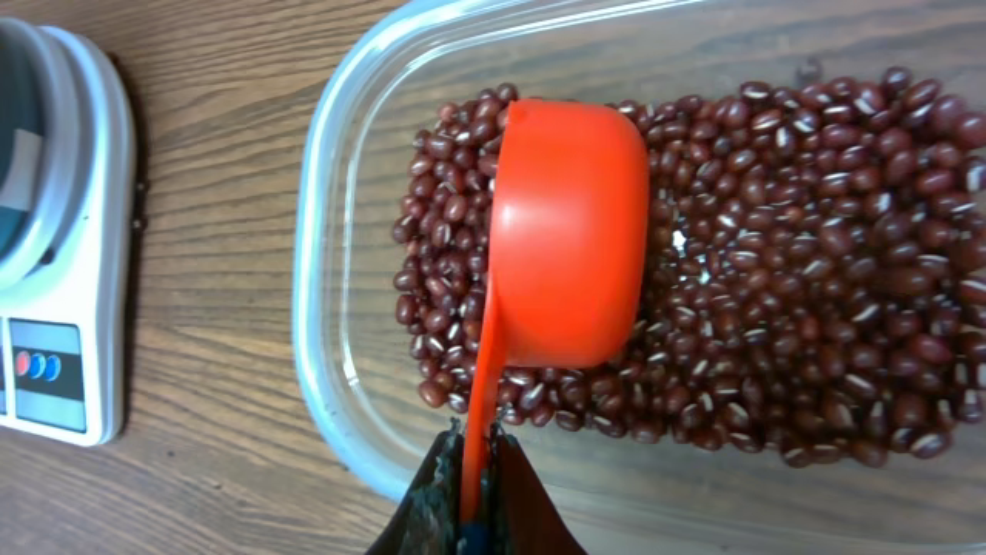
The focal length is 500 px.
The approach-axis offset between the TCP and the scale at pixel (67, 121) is 7 inches.
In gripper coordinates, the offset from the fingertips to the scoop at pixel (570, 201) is 1 inch right, 2 inches up and 1 inch forward.
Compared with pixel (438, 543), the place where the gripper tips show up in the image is higher.
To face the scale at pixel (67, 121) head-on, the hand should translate 8 inches left and 2 inches up.
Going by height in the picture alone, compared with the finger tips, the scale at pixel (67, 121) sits higher.
